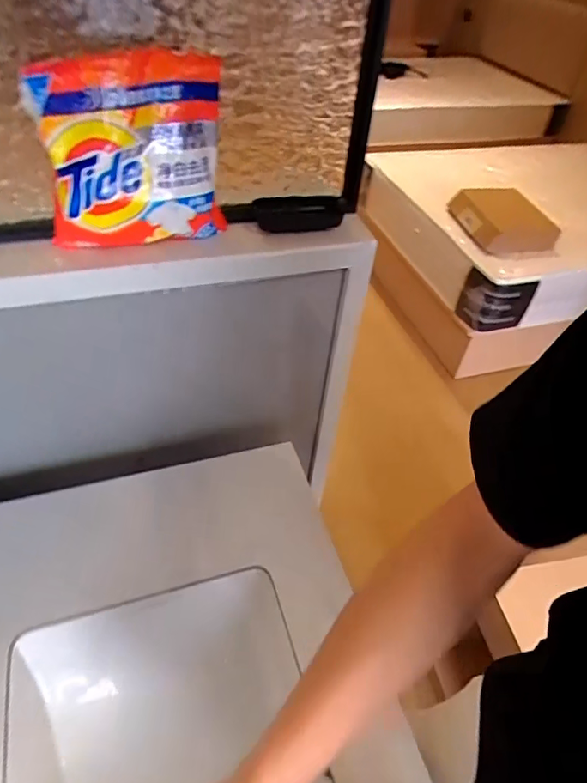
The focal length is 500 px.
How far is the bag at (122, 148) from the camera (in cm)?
52.7
